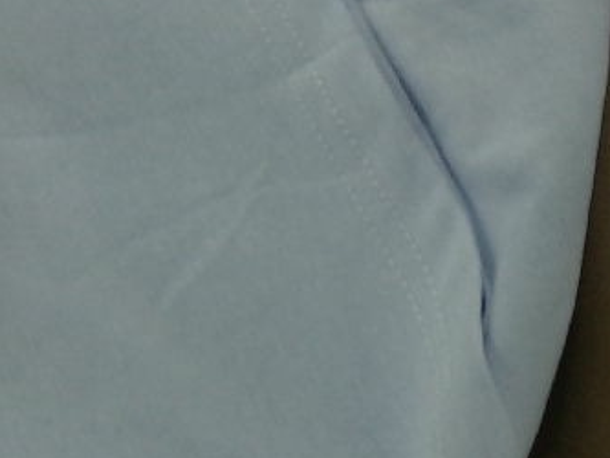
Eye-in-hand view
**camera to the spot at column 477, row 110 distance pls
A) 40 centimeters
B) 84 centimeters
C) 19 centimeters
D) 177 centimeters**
C

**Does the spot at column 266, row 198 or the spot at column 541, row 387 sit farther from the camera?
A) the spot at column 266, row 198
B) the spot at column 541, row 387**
A

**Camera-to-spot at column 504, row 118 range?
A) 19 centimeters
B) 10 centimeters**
A

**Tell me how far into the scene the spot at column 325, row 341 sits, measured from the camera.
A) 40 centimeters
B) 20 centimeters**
B

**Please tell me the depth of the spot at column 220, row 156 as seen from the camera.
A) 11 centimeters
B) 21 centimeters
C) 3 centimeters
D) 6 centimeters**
B

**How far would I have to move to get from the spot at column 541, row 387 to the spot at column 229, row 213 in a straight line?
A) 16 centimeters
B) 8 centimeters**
B

